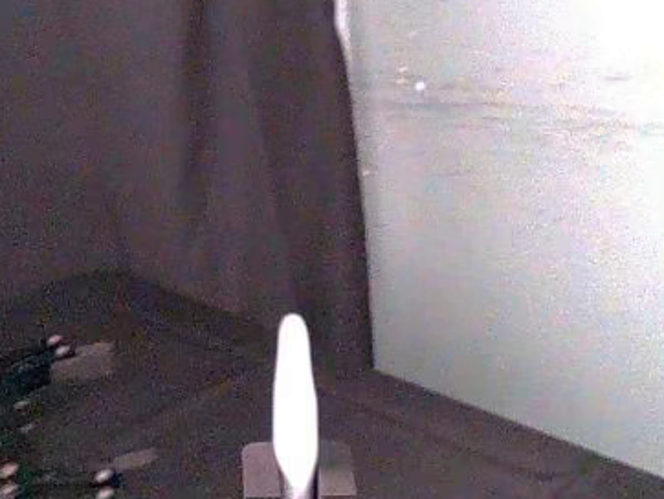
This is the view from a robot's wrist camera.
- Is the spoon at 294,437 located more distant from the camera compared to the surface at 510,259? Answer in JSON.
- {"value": false}
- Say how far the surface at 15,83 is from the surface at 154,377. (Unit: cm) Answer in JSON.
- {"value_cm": 36.7}
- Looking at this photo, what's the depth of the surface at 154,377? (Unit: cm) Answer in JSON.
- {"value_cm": 62.0}
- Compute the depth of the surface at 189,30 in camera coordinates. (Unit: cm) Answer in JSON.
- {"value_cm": 81.9}
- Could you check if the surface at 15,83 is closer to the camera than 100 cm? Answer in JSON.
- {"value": true}
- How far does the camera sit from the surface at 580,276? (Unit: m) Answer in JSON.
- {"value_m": 0.800}
